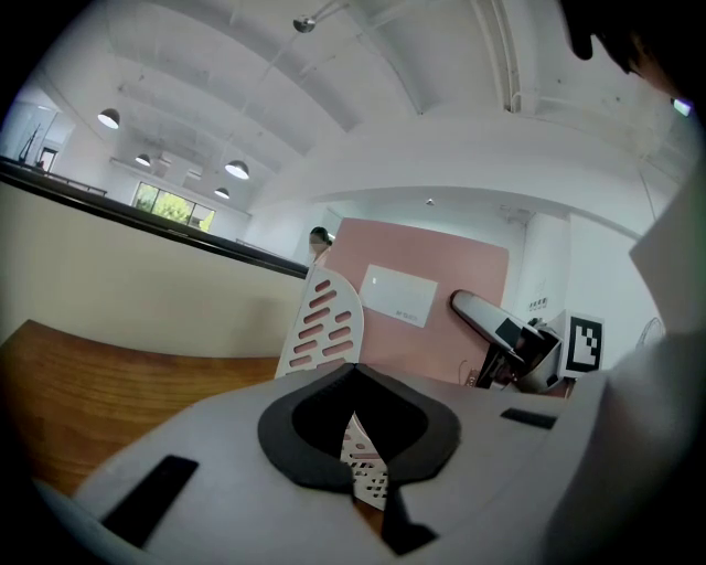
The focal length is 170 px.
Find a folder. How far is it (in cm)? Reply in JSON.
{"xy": [425, 320], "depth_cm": 16.4}
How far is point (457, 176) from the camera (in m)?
1.269
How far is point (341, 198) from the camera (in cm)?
241.0
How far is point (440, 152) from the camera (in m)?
1.397
